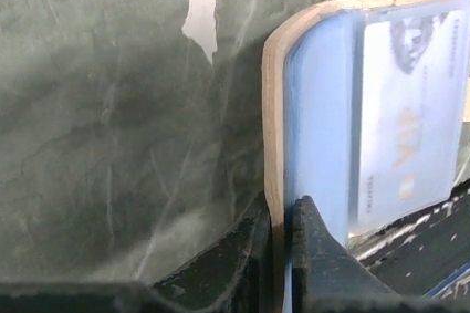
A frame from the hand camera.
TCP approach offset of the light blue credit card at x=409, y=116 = 5.7 centimetres
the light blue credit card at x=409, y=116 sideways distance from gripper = right by 4.9 centimetres
